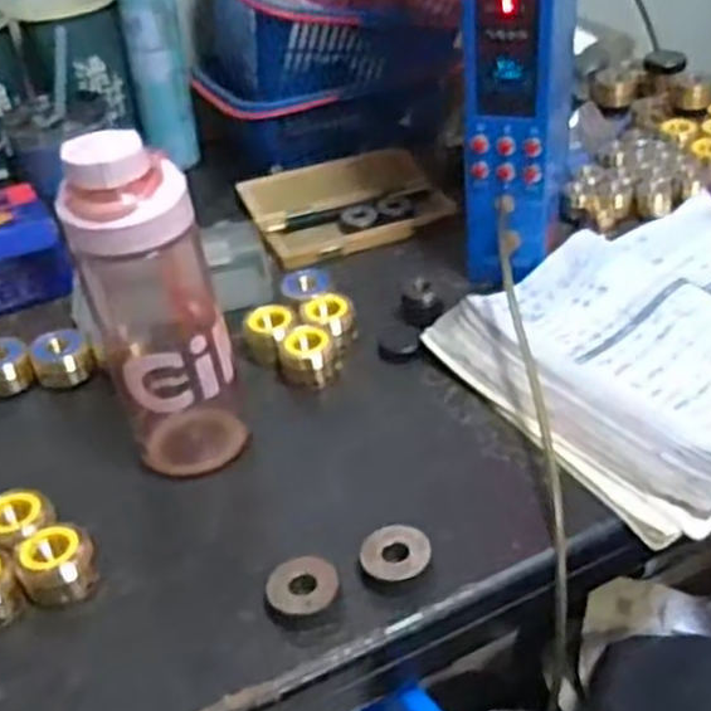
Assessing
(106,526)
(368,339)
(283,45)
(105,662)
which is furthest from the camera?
(283,45)

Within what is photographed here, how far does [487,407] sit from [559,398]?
0.165 ft

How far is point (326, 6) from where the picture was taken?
0.87m

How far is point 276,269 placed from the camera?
781 mm

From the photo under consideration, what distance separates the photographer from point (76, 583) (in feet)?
1.76

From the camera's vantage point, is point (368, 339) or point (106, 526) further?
point (368, 339)

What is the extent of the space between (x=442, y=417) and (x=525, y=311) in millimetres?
124

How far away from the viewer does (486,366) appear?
64.7 centimetres

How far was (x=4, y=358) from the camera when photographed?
0.70m

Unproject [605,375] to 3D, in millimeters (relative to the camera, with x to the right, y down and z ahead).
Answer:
(175, 14, 628)

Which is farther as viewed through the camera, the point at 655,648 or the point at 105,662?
the point at 655,648

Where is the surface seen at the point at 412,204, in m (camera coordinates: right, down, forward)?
(0.052, -0.135, 0.836)

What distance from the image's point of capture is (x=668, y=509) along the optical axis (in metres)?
0.53

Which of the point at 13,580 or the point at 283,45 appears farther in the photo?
the point at 283,45

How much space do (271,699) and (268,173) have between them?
558 mm

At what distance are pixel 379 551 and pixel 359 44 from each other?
54.8 centimetres

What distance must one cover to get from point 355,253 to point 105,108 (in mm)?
272

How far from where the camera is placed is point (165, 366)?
561 millimetres

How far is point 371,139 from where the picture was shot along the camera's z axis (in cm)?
93.7

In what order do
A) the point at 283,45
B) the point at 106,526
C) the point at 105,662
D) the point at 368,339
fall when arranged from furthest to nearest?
the point at 283,45
the point at 368,339
the point at 106,526
the point at 105,662

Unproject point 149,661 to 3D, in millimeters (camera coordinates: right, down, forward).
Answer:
(-111, 165, 499)

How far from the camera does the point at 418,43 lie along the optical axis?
0.90m

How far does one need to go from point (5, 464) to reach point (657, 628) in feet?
1.56
